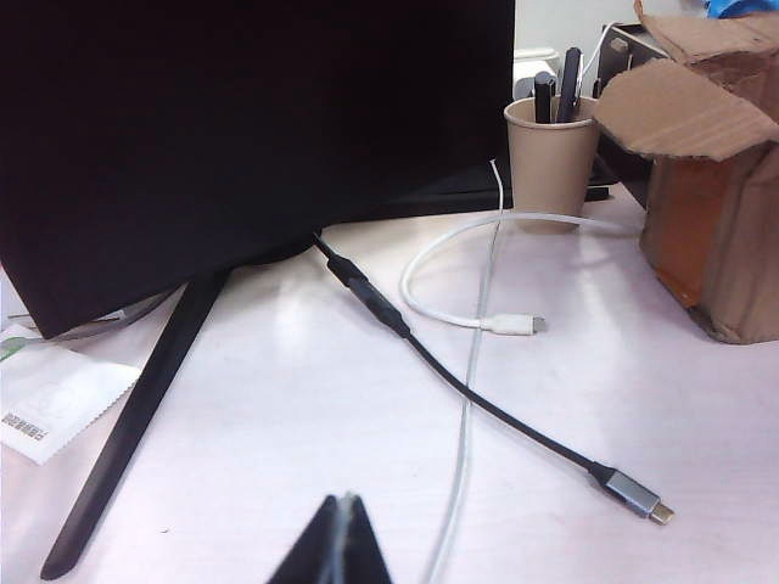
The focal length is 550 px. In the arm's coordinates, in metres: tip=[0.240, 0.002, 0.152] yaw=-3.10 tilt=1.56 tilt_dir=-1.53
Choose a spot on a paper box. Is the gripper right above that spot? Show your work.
Paper box: pixel (696, 110)
Going straight down, the gripper lands: below the image
Offset right in the image: about 0.151 m
Offset up in the image: about 0.213 m
Image right, in the arm's axes = (cos(yaw), sin(yaw)) = (cos(-3.10), sin(-3.10)) = (-0.999, -0.042)
Image up, in the arm's axes = (-sin(yaw), cos(yaw)) = (0.042, -0.999)
Move = offset right * image right + offset up * image up = 0.151 * (-0.999, -0.042) + 0.213 * (0.042, -0.999) = (-0.142, -0.219) m
Target = tip + move = (0.240, 0.002) + (-0.142, -0.219) = (0.098, -0.217) m
Length of the move = sqrt((-0.142)^2 + (-0.219)^2) = 0.261 m
Lined up (within 0.02 m)? 0.261 >= 0.02, so no
